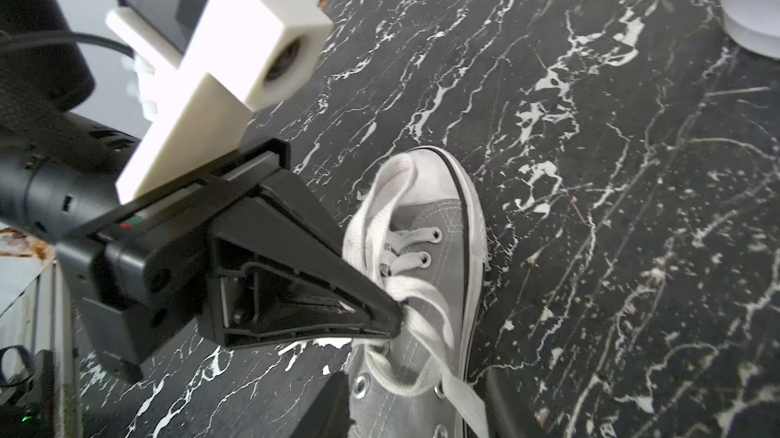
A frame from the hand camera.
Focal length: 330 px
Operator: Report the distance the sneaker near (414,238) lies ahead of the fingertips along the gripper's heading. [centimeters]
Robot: 10.0 centimeters
